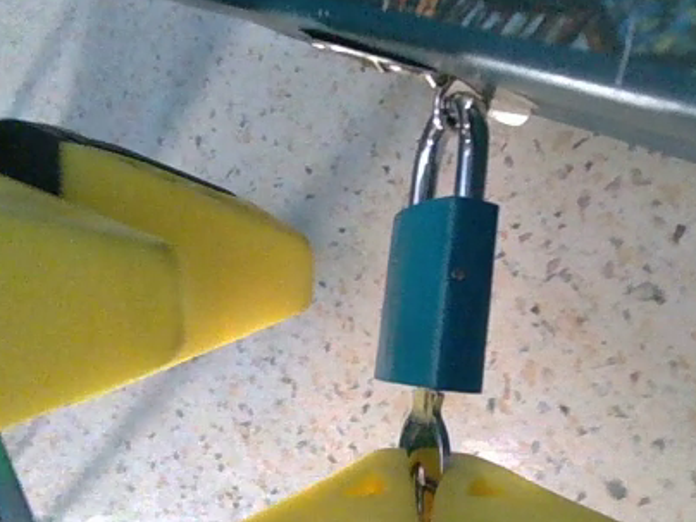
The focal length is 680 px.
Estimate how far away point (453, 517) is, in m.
0.072
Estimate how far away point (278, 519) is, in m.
0.073
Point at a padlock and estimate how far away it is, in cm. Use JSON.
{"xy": [443, 236], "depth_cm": 8.4}
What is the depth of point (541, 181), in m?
0.141
